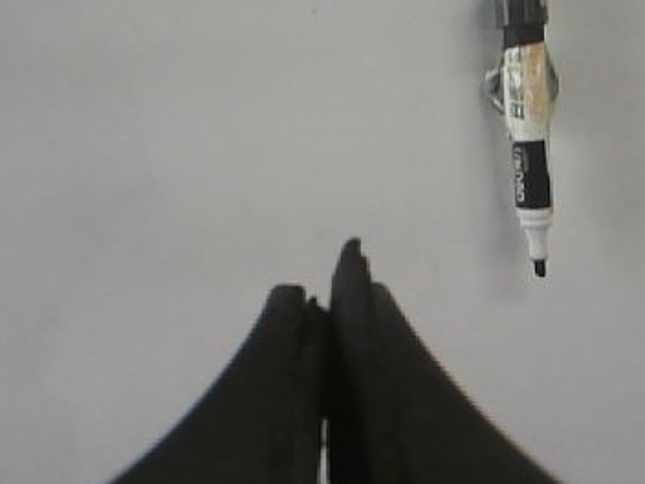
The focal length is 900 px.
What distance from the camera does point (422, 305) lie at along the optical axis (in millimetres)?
399

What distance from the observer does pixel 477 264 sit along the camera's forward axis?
393mm

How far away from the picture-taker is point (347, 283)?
123 millimetres

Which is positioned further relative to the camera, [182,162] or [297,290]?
[182,162]

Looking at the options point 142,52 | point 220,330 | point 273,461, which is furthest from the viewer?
point 220,330

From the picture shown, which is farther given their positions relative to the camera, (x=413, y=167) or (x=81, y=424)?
(x=81, y=424)

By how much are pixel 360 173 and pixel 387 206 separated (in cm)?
1.9

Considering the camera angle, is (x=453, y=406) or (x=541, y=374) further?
(x=541, y=374)

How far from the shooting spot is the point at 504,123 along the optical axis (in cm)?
37.7

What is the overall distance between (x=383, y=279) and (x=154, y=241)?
3.99 inches

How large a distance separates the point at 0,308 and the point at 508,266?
22.4 cm

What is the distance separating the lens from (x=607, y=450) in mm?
413

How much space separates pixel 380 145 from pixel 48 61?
0.474ft

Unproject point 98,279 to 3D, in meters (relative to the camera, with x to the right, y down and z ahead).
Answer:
(-0.098, 0.016, 0.400)

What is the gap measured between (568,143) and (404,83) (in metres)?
0.07

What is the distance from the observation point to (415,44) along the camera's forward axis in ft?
1.21

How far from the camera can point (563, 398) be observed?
1.337 feet

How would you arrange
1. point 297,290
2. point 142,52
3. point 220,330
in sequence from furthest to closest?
point 220,330, point 142,52, point 297,290

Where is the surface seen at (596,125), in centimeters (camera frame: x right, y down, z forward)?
(11.6, -4.9, 37.6)

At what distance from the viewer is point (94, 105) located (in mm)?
380

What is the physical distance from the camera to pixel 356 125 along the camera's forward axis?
1.242 ft

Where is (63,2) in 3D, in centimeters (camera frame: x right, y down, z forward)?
(-10.8, -10.0, 36.9)
